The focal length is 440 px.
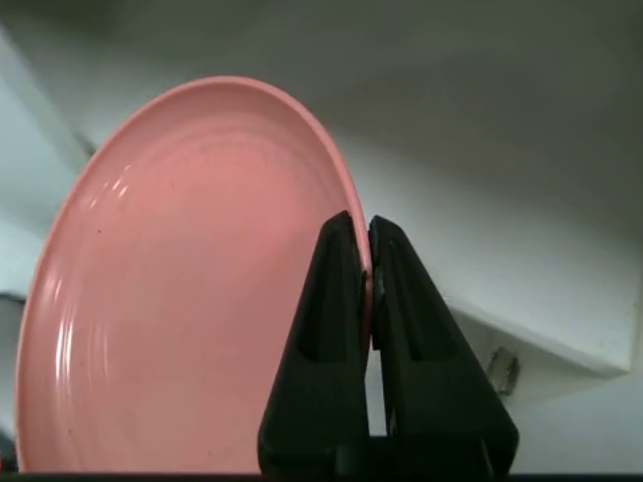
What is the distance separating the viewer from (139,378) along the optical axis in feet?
0.557

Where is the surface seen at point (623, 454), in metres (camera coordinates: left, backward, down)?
(-0.153, -0.214, 0.108)

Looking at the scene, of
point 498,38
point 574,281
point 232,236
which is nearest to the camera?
point 232,236

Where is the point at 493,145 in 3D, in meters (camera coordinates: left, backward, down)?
(-0.116, -0.290, -0.064)

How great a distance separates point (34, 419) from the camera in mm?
171

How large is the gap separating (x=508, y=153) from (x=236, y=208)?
0.208m

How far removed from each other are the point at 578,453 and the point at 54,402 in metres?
0.277

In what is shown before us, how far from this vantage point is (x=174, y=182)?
0.173 metres

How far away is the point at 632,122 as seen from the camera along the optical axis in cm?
29.3

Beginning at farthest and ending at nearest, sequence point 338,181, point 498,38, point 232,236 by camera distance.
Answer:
point 498,38, point 232,236, point 338,181

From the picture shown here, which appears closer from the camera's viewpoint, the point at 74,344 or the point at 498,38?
the point at 74,344

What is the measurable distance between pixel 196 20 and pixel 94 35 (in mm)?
79

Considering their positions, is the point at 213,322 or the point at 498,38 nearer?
the point at 213,322

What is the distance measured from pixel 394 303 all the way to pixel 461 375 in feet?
0.072

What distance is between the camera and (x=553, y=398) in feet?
0.992

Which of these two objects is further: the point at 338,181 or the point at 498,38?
the point at 498,38

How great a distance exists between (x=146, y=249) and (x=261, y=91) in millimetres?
83

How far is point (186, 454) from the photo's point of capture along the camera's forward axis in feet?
0.492

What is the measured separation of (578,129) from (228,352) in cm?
27.6

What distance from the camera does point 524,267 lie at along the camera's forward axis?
256 millimetres

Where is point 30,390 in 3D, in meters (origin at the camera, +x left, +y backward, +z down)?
(0.117, -0.176, 0.060)

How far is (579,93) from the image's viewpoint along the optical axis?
305 mm

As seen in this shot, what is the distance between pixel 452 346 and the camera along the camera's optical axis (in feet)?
0.263
